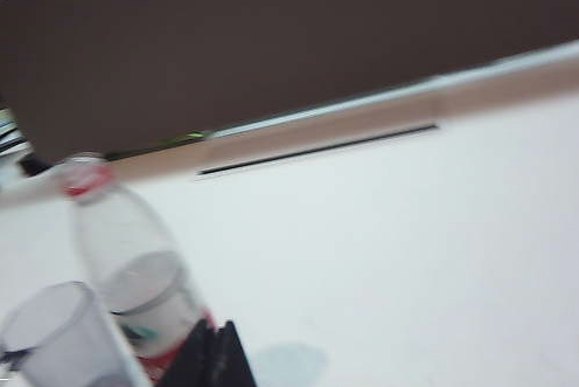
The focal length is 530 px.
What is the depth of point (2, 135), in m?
1.486
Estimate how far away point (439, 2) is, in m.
0.745
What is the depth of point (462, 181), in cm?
58.2
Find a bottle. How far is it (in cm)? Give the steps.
Position in the image: (126, 255)
Opposite edges: (91, 280), (172, 240)
Apparent size = sqrt((172 - 91)**2 + (280 - 240)**2) = 90 px
Actual size ~ 5.9 cm
Distance from the camera = focal length * actual size / apparent size = 530 * 5.9 / 90 = 34.7 cm
